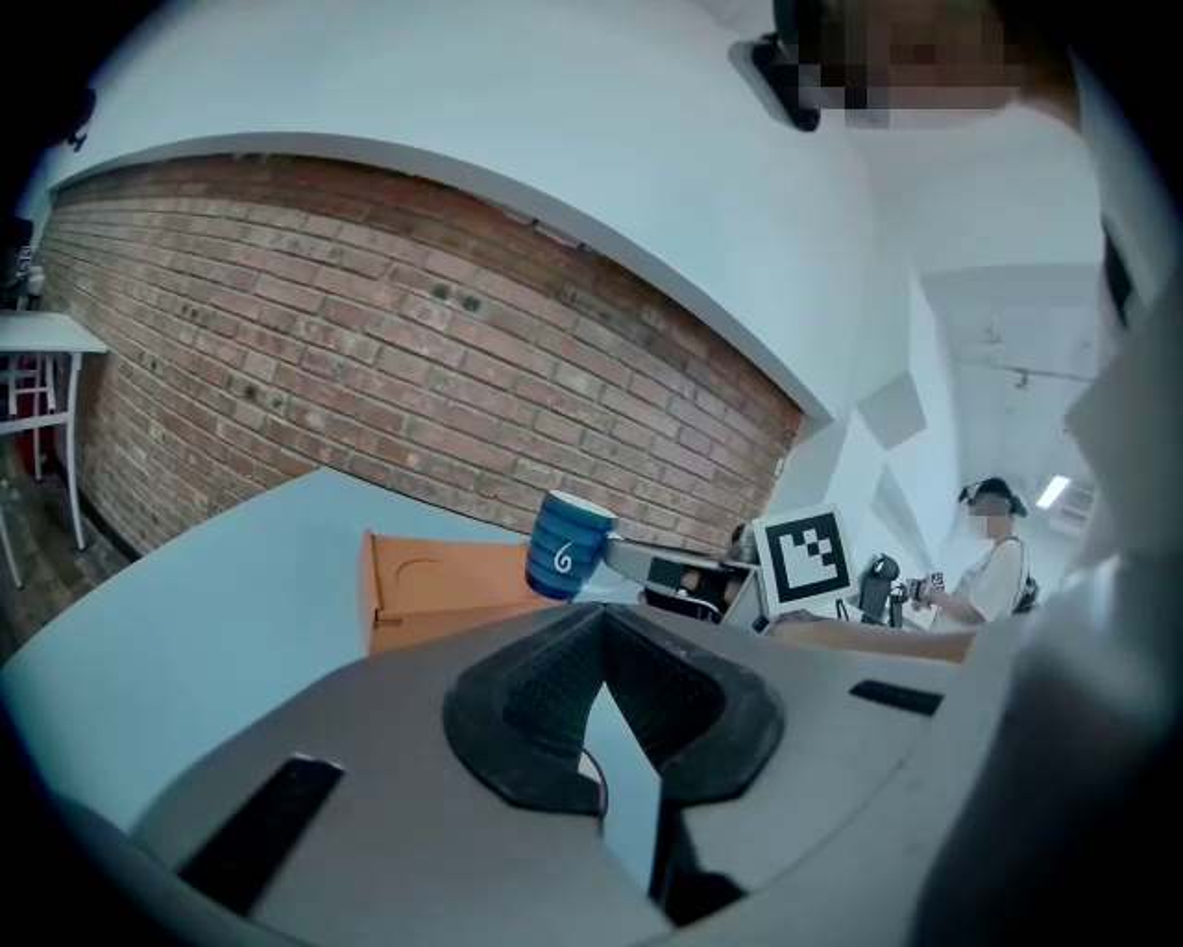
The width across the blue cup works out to 65 millimetres.
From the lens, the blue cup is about 236 millimetres away.
